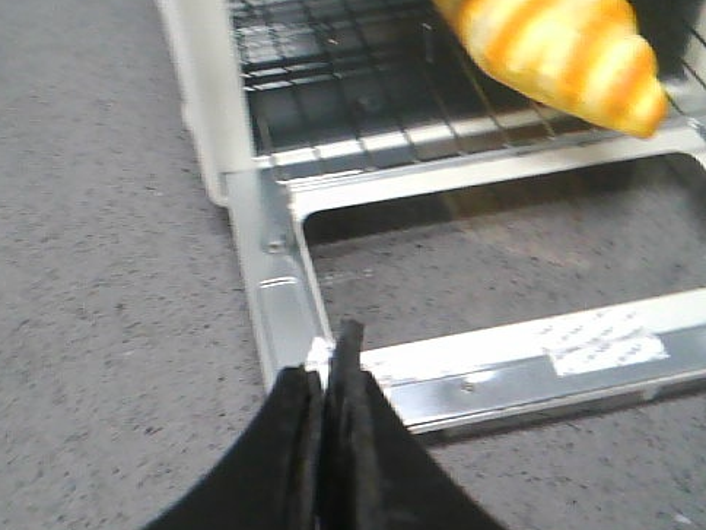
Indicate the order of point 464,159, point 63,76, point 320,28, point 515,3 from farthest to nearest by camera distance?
point 63,76, point 320,28, point 464,159, point 515,3

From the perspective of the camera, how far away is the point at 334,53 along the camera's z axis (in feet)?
1.531

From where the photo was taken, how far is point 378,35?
47.7 cm

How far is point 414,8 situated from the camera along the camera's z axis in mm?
486

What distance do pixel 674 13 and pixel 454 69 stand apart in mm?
129

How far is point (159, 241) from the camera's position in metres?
0.406

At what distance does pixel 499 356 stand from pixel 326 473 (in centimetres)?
21.5

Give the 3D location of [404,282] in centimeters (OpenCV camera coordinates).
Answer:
(2.8, 0.9, 38.7)

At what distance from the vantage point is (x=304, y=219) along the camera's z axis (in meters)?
0.368

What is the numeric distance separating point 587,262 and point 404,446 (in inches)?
12.85

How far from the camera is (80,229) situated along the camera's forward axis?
412 mm

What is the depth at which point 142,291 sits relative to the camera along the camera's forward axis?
15.08 inches

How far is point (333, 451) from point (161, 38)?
500mm

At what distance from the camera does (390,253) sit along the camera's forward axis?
0.400 meters

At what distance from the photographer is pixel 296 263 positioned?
344mm

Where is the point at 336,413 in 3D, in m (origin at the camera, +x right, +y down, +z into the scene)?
(-0.003, 0.023, 0.112)

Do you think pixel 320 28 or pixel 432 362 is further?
pixel 320 28

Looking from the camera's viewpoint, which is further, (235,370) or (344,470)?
(235,370)

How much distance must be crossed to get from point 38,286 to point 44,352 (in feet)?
0.147

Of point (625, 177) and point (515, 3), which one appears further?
point (625, 177)

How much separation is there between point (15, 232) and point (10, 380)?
0.339 ft

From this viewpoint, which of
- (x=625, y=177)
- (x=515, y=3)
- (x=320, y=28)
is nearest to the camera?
(x=515, y=3)

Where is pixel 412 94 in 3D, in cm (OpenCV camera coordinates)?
(3.6, -10.3, 43.2)
